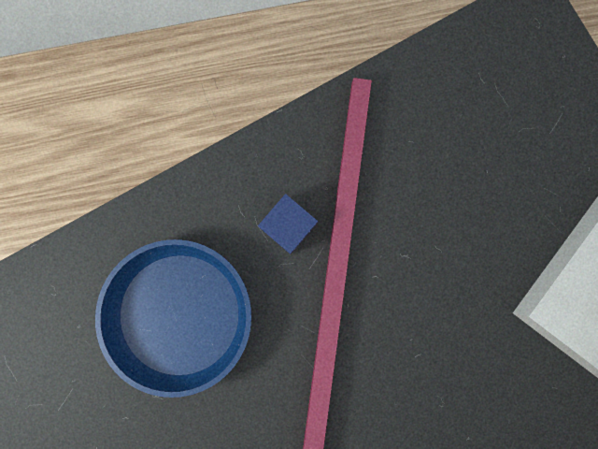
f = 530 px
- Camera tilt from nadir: 4 deg
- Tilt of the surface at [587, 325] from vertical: 90 deg
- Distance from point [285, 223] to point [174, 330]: 11.3 cm
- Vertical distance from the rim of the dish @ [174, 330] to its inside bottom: 1.9 cm
